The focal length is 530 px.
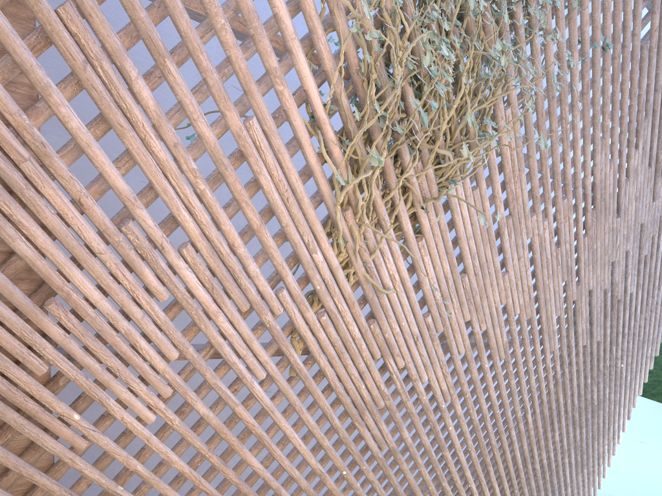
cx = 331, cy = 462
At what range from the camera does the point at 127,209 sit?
1.20 m

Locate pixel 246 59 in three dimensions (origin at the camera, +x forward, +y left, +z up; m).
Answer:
(1.24, 0.20, 0.94)

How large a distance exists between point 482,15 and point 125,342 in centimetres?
147

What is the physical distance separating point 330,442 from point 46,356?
285 centimetres

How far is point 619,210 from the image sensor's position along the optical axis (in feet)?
9.15

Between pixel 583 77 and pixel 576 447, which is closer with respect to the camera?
pixel 583 77

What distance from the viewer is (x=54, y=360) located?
1164 millimetres

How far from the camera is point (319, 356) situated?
67.3 inches

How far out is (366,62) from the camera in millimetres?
1371

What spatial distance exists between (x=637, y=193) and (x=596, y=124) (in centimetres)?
73

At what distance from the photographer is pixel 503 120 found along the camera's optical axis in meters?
1.85

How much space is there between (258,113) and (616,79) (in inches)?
73.7

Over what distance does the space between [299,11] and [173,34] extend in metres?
1.42

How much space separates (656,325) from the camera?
3980 mm

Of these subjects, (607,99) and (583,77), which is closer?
(583,77)

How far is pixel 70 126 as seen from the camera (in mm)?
1014

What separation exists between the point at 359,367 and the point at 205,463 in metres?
1.76

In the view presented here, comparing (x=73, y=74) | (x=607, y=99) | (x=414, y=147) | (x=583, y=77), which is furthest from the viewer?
(x=607, y=99)

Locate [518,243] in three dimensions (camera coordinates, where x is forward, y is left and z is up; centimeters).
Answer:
(224, -79, 92)

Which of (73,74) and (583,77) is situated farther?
(583,77)

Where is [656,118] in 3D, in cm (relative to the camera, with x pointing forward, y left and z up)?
(263, -161, 170)

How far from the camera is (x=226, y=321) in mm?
1424

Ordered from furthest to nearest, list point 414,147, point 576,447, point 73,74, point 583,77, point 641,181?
1. point 576,447
2. point 641,181
3. point 583,77
4. point 414,147
5. point 73,74
